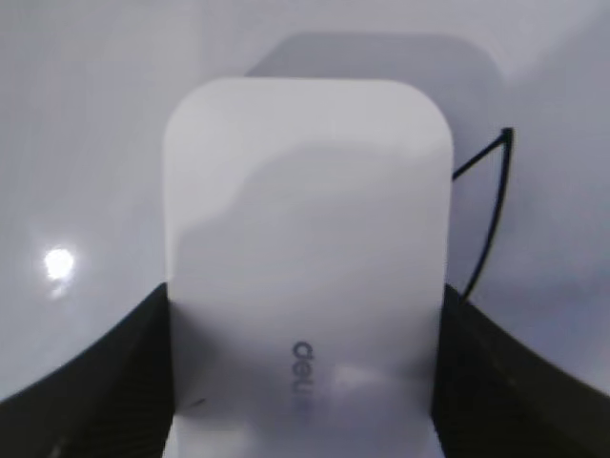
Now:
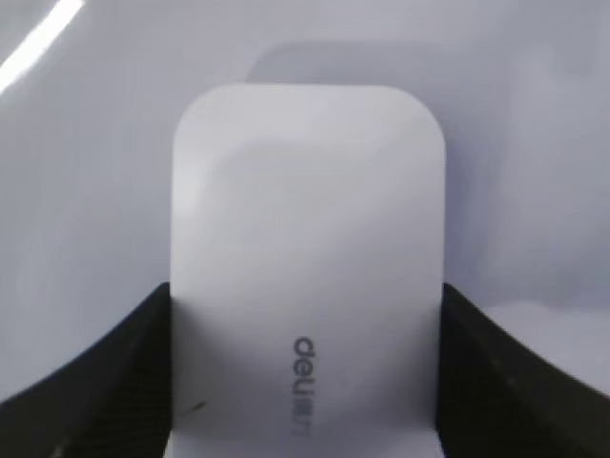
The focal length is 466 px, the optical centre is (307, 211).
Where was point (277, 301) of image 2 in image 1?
[374, 405]
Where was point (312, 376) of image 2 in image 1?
moved
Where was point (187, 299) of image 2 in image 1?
moved
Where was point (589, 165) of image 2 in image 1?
out of view
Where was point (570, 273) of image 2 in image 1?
out of view
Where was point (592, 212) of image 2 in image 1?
out of view
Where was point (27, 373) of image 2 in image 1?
hidden
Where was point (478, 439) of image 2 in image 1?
on the gripper
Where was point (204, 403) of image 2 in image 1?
moved
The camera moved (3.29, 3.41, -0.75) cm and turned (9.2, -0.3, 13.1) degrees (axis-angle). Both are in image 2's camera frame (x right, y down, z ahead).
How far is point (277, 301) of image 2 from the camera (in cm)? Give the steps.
In image 1: (374, 405)
Lens distortion: small
With the camera's turn undone = (374, 405) rotated by (-9.2, 0.3, -13.1) degrees = (437, 476)
Shift in y = 476 - 301 = 175 px
Pixels from centre = 476 - 211 = 265 px
Depth = (focal length · move down - pixels from centre · move ahead) / shift = (466 · 3.41 - 265 · (-0.75)) / 175 = (1589.06 - (-198.75)) / 175 = 1787.81 / 175 = 10.2 cm
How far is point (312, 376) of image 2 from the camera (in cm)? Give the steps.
In image 1: it moved, so can't triangulate
Depth by eye ≈ 10.4 cm
